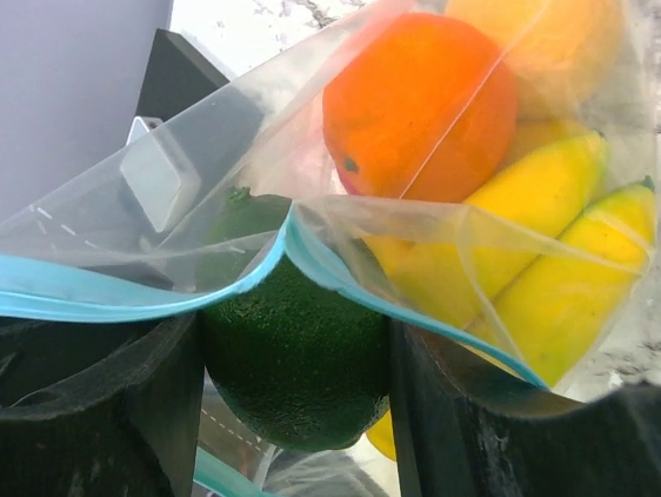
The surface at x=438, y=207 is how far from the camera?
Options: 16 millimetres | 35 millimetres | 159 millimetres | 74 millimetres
159 millimetres
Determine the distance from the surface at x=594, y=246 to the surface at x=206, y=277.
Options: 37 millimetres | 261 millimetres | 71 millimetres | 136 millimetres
136 millimetres
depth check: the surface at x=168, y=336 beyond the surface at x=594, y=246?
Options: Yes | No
No
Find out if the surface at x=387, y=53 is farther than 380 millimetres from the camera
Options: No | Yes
No
